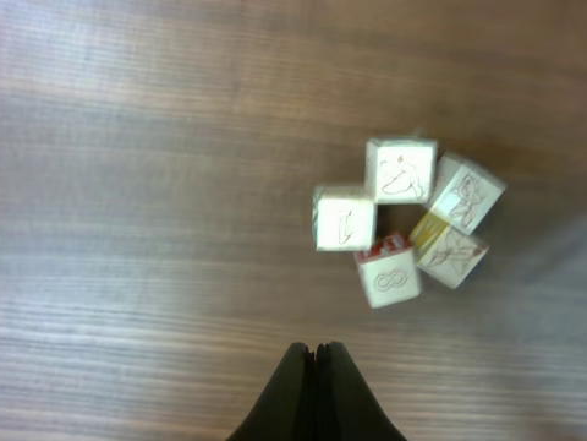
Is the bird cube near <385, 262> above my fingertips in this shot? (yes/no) Yes.
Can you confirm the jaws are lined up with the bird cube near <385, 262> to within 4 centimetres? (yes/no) No.
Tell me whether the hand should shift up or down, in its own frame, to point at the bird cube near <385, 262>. Down.
